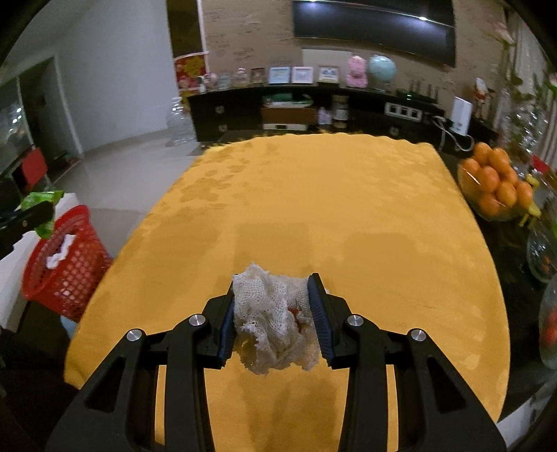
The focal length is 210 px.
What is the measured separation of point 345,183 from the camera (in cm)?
36.0

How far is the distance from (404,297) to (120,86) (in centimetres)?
284.4

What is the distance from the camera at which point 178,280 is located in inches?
9.29

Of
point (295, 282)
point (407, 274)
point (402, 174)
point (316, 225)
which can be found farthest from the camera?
point (402, 174)

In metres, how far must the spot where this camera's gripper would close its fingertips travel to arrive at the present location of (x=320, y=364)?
0.099

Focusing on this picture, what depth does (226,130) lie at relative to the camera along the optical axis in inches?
52.99

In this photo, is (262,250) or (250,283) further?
(262,250)

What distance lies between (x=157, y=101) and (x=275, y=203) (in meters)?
2.195

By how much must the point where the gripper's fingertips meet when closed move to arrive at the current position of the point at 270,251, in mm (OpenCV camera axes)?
(-9, -9, 133)

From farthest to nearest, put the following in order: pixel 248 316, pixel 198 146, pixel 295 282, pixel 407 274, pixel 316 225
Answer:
pixel 198 146 > pixel 316 225 > pixel 407 274 > pixel 295 282 > pixel 248 316

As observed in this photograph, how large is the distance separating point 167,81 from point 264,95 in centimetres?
114.2

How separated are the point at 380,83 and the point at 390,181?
3.761 ft

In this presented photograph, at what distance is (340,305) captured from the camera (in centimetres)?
8.8

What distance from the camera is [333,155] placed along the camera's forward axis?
43.9cm

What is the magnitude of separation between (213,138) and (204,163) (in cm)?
111.8

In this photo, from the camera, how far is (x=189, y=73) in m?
1.401

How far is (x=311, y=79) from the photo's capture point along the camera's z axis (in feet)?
3.460

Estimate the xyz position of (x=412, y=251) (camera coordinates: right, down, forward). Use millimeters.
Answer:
(179, 30, 243)

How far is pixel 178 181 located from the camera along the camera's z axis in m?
0.406

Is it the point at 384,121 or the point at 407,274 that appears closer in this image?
the point at 407,274

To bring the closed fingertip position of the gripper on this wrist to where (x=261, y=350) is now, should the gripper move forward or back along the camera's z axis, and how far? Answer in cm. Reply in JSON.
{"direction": "back", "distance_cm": 4.2}

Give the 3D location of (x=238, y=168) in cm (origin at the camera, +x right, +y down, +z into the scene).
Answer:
(-7.7, -12.2, 41.7)

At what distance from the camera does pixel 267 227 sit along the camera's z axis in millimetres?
294

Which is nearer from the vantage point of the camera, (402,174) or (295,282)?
(295,282)

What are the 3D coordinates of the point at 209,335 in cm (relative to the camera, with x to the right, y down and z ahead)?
(-2.5, 4.0, 7.1)

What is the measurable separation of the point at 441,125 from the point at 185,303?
1.505 meters

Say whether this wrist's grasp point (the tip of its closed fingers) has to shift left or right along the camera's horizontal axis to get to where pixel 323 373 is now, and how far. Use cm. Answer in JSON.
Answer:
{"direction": "right", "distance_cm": 4.0}
